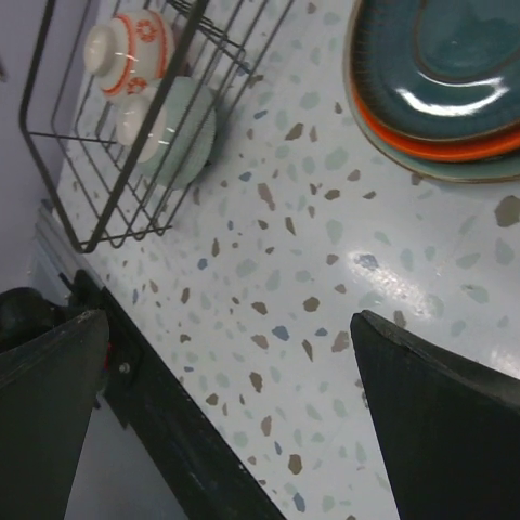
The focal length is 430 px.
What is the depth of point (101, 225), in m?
0.38
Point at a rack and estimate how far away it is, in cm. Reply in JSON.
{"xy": [140, 208], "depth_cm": 40.3}
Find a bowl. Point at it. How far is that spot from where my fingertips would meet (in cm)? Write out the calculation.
Where the fingertips would meet: at (227, 317), depth: about 14.9 cm
Bowl: at (128, 51), depth: about 42.7 cm
Forward = object depth - fingertip depth = 42.7 - 14.9 = 27.8 cm
Right of the fingertips: about -10.3 cm
Down from the fingertips: about -23.5 cm
Total distance = sqrt(forward^2 + right^2 + down^2) = sqrt(27.8^2 + (-10.3)^2 + (-23.5)^2) = 37.8 cm
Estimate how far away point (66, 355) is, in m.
0.11
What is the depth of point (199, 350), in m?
0.46
